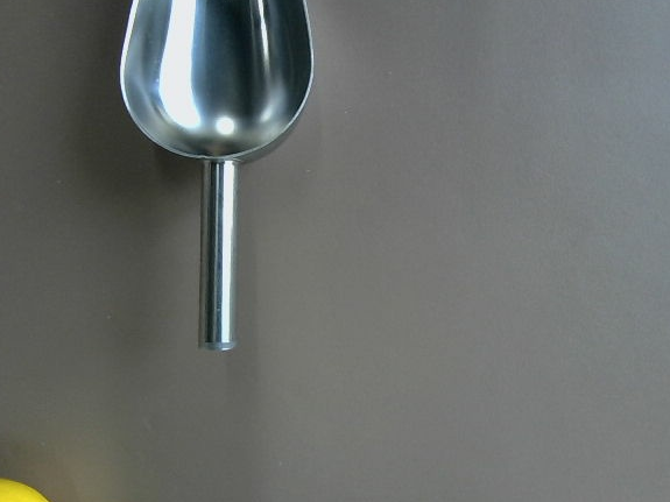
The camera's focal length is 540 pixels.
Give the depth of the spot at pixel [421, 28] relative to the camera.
0.303 metres

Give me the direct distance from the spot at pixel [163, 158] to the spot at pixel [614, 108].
0.260 metres

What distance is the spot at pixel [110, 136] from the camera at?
0.316 metres

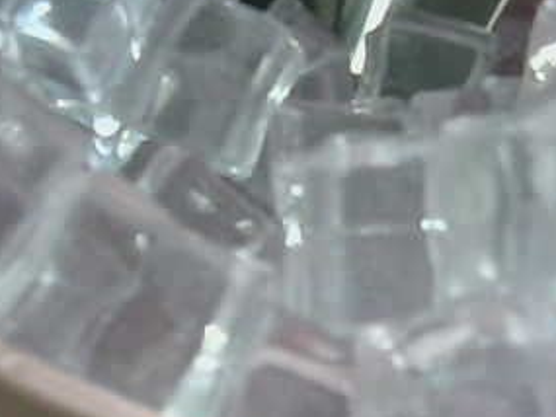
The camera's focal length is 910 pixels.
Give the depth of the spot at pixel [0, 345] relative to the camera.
0.091 metres

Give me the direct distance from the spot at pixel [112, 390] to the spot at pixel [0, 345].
0.012 metres

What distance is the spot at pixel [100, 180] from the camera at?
0.118 metres

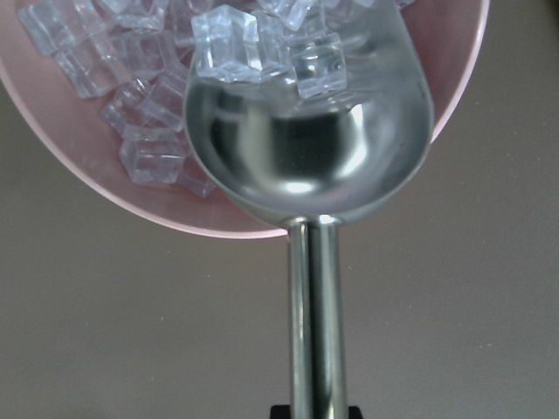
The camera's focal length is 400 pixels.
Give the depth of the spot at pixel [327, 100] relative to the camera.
0.144 metres

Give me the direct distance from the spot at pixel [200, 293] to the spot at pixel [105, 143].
0.109 metres

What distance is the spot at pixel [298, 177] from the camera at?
0.137 metres

